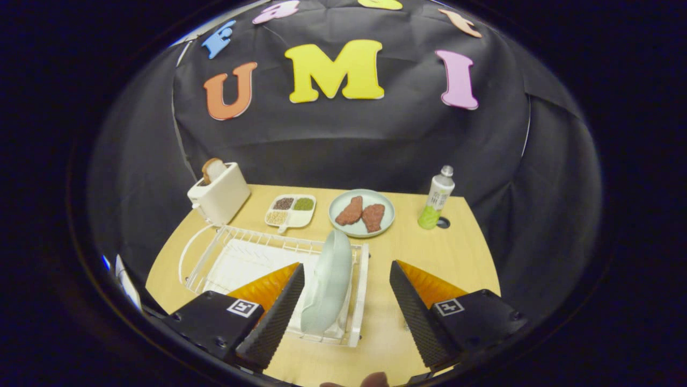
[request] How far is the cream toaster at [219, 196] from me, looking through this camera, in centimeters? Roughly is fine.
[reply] 46 centimeters
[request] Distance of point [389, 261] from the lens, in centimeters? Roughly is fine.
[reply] 40 centimeters
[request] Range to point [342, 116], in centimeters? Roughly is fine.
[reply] 58 centimeters
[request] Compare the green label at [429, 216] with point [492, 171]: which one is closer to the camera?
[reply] the green label at [429, 216]
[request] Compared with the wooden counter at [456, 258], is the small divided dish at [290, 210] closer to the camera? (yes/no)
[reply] no
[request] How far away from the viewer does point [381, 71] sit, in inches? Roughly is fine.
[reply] 17 inches
